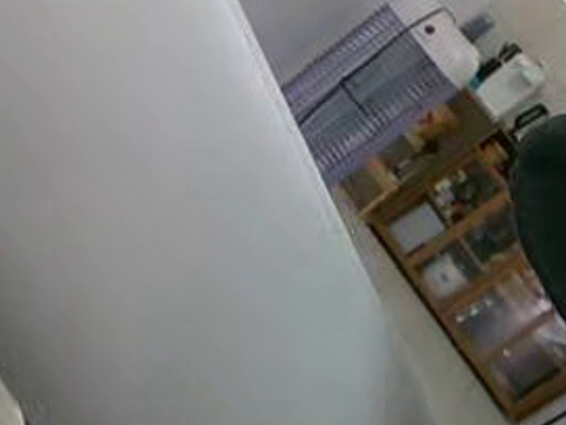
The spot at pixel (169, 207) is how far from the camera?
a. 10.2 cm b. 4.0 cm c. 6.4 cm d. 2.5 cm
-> c. 6.4 cm
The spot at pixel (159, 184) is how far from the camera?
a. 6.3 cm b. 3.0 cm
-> a. 6.3 cm
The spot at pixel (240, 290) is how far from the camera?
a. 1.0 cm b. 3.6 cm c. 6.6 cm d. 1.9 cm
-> c. 6.6 cm
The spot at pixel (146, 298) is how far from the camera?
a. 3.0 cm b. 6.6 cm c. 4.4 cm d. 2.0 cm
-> b. 6.6 cm
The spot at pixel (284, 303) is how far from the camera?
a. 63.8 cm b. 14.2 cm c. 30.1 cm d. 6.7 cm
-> d. 6.7 cm
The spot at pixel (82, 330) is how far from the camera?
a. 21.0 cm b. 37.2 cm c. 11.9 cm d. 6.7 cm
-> d. 6.7 cm
